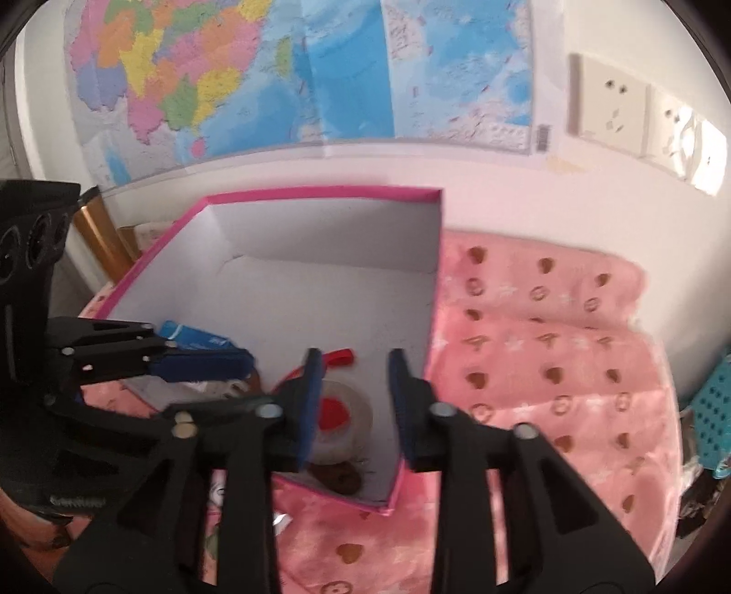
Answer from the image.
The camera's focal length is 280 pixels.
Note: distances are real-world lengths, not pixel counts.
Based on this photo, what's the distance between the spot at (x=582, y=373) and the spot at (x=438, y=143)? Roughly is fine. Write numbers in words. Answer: Ten inches
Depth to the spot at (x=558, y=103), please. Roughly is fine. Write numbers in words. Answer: Six inches
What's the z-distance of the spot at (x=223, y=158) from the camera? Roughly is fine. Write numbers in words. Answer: Thirteen inches
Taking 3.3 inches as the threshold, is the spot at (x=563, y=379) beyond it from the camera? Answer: Yes
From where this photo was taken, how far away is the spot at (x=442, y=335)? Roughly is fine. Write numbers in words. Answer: Ten inches
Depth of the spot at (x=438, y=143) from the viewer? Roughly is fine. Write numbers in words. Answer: Nine inches
